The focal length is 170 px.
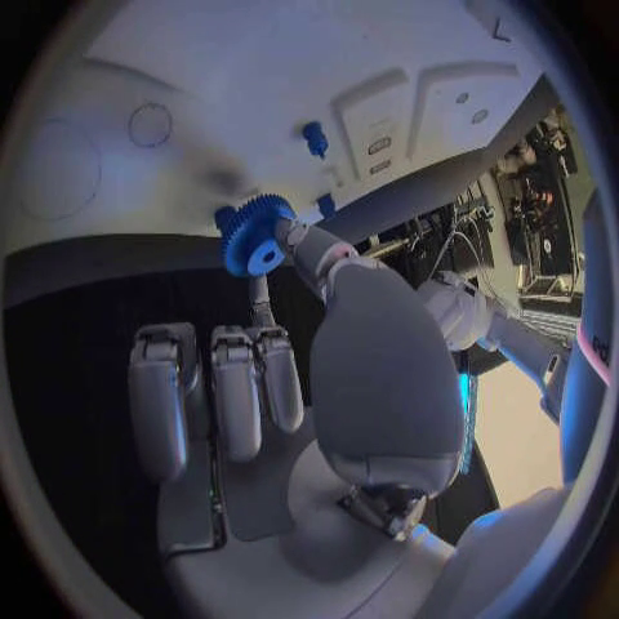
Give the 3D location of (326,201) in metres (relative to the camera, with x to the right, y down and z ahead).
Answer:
(0.028, -0.109, 0.203)

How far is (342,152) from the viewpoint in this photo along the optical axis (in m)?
0.134

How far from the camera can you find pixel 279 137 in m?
0.098

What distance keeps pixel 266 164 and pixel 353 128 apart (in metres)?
0.074

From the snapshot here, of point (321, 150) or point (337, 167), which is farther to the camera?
point (337, 167)

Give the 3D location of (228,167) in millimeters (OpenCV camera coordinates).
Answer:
(-54, -83, 103)

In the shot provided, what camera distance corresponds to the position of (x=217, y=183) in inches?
4.41

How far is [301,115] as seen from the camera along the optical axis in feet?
0.284

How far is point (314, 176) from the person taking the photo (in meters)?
0.158

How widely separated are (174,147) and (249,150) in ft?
0.164

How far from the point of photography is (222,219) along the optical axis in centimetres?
13.7

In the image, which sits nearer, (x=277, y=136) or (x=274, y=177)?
(x=277, y=136)

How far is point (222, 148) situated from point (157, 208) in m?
0.063

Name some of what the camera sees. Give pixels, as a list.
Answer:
- small blue gear [255, 236]

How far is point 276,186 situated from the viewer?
0.150 meters

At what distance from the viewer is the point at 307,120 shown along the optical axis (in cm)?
9.2

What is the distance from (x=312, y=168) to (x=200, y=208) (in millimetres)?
106
